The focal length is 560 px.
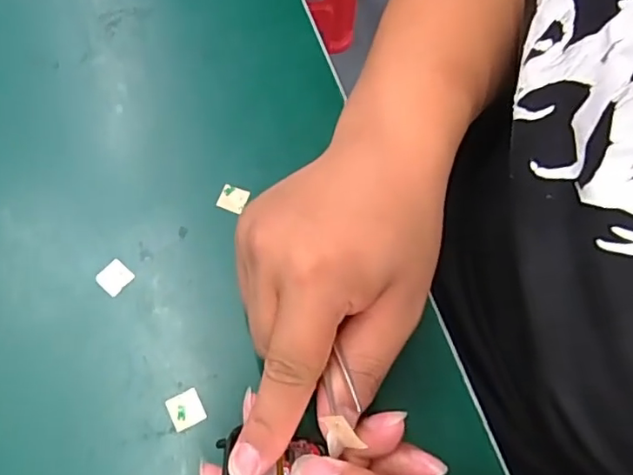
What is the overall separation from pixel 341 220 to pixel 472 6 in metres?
0.171

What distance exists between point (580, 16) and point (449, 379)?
176 mm

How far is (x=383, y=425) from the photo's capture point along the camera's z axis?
9.29 inches

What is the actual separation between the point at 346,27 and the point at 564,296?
1.108 m

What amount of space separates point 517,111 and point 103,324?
0.235 meters

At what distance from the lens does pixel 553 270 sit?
1.003 feet

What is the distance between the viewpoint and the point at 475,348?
402 mm

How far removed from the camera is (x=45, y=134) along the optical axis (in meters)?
0.320

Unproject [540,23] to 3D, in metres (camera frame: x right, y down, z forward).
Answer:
(0.102, -0.099, 0.272)

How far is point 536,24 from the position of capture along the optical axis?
0.896 ft

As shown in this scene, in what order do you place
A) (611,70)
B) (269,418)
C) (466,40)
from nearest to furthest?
(269,418), (611,70), (466,40)

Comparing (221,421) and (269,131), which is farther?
(269,131)

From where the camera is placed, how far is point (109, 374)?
267 millimetres

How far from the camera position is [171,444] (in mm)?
263

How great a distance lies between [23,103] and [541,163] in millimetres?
298

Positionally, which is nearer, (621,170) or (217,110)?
(621,170)

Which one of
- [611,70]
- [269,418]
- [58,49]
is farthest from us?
[58,49]

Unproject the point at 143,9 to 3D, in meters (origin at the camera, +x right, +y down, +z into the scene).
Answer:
(-0.122, -0.161, 0.371)

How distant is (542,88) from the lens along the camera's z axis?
11.03 inches

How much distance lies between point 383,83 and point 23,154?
0.213 meters

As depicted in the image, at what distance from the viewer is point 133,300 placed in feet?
0.940

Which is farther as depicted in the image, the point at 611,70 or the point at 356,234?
the point at 611,70

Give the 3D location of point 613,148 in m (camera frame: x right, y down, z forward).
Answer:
(0.124, -0.039, 0.258)
